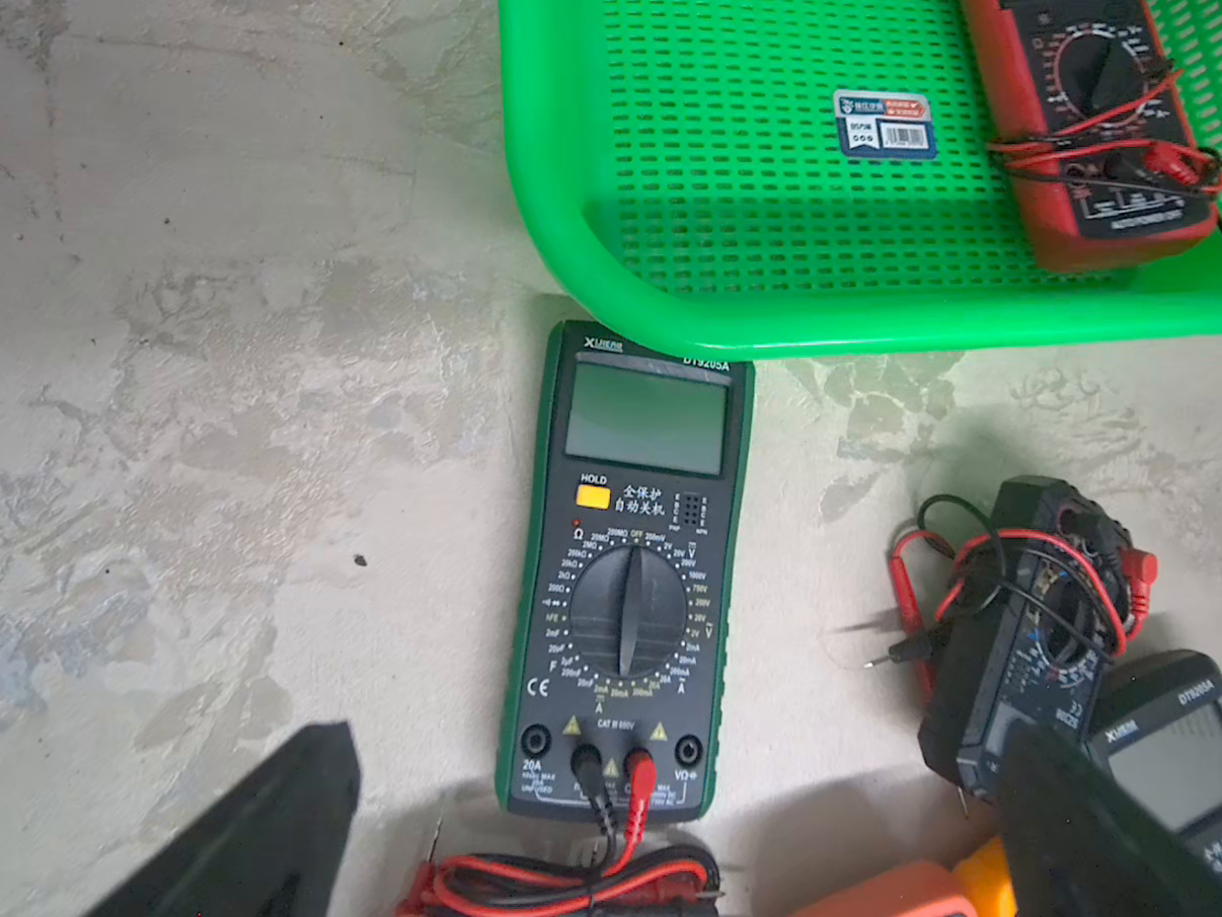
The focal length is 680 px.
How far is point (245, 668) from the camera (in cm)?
23.8
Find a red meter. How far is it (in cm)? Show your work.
Pixel: (1114, 176)
Opposite edges: (991, 107), (1159, 40)
Span in the image = √((1159 − 991)² + (107 − 40)²) = 181 px
True span ≈ 9.2 cm
Depth = focal length × true span ÷ span in the image = 680 × 9.2 ÷ 181 = 34.6 cm
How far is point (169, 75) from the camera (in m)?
0.276
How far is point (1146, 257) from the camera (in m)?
0.325
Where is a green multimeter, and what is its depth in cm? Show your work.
Pixel: (641, 417)
Opposite edges: (526, 565), (728, 588)
Span in the image = √((728 − 526)² + (588 − 565)²) = 203 px
True span ≈ 7.6 cm
Depth = focal length × true span ÷ span in the image = 680 × 7.6 ÷ 203 = 25.5 cm
